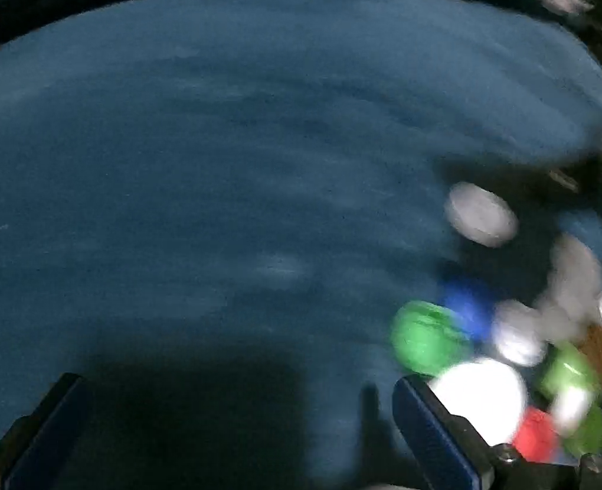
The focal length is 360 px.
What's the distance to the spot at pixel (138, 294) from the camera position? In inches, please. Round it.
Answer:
5 in
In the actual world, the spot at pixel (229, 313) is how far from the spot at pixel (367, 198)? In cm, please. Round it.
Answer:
9 cm
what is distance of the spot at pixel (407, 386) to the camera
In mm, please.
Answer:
106 mm
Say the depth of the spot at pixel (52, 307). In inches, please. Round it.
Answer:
5 in
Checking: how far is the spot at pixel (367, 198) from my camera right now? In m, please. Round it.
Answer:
0.18 m
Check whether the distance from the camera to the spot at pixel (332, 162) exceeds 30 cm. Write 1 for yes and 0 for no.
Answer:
0
